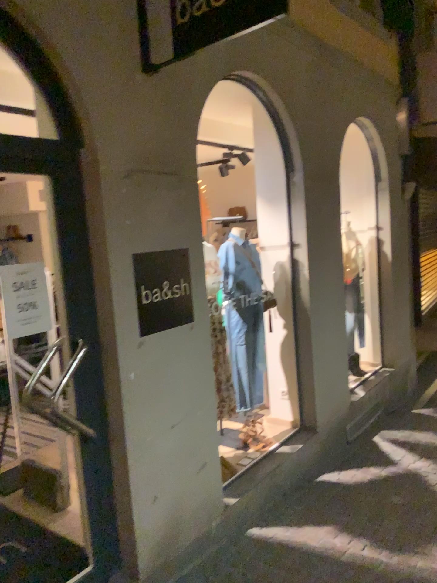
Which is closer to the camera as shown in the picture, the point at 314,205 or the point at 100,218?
the point at 100,218

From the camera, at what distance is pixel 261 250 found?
12.7ft

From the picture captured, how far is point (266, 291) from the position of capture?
3.76 meters

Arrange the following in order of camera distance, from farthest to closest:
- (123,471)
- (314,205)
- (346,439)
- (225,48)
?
1. (346,439)
2. (314,205)
3. (225,48)
4. (123,471)

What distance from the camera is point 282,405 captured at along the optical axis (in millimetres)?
3947

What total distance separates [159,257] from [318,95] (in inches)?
89.2

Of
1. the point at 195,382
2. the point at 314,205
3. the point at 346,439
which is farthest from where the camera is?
the point at 346,439

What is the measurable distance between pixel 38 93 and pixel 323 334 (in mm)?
2745

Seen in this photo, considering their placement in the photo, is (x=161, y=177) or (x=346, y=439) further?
(x=346, y=439)

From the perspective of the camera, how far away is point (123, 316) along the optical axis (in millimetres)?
2221

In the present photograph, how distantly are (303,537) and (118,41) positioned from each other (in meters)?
2.80

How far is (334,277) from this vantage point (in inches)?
159

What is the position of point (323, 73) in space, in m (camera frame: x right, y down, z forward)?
(0.85, -1.71, 3.90)

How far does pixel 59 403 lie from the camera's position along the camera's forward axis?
204cm

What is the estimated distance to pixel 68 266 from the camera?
2.17 meters

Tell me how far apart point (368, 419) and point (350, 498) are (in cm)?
161

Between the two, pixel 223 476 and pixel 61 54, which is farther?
pixel 223 476

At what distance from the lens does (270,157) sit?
147 inches

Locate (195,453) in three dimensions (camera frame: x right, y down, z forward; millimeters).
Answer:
(-120, 924, 2660)

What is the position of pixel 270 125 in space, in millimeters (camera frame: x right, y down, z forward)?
(399, -1196, 3621)

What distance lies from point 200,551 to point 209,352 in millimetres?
1082

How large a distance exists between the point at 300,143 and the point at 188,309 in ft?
5.78

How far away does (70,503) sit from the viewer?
2.95 m
